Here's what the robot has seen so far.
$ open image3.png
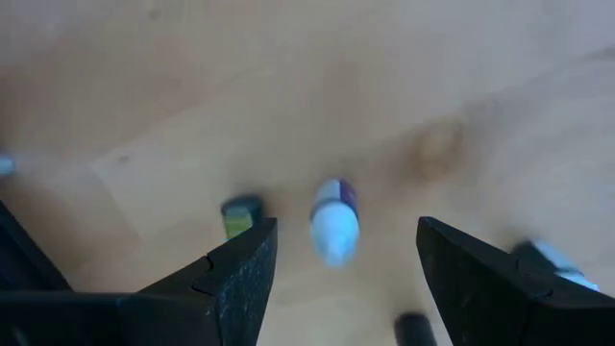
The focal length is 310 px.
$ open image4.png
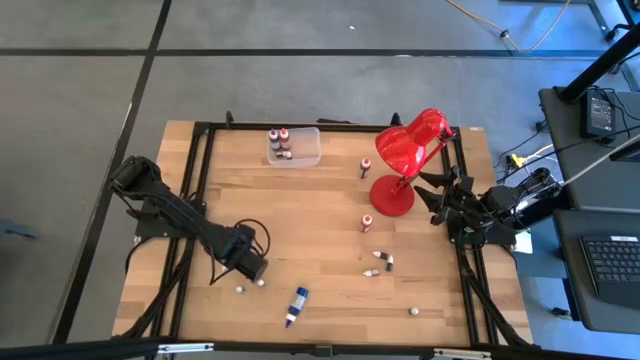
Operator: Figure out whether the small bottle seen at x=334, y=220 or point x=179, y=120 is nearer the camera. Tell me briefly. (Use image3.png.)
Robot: Closer: the small bottle seen at x=334, y=220
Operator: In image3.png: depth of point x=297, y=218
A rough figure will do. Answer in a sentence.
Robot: The camera is 15 cm from point x=297, y=218.
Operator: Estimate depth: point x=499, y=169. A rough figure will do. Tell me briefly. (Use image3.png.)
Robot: Roughly 13 cm.
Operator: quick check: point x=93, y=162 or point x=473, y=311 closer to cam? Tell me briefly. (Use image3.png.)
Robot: Looks like point x=473, y=311.
